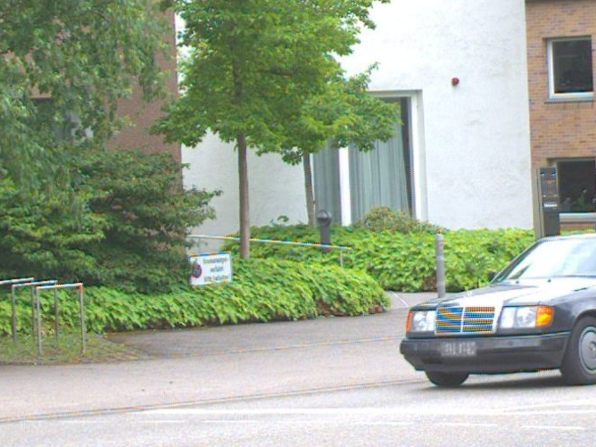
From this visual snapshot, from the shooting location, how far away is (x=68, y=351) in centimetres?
3214

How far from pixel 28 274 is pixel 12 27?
4.35 meters

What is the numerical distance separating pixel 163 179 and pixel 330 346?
3.79 m

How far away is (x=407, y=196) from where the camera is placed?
5073 centimetres

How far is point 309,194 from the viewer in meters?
49.0

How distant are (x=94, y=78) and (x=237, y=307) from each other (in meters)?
5.78

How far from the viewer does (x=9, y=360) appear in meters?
30.3

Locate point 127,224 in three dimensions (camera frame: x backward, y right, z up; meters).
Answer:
(-36.37, -2.03, -0.02)

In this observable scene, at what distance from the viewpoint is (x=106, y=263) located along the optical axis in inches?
1412

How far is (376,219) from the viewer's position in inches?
1969

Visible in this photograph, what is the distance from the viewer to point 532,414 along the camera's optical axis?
23.5 meters

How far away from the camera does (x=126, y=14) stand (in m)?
31.4

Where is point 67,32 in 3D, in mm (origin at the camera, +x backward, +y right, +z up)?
(-29900, -2239, 1846)

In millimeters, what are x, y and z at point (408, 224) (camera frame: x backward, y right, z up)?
(-46160, 1660, -11)

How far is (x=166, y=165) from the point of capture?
3723 cm
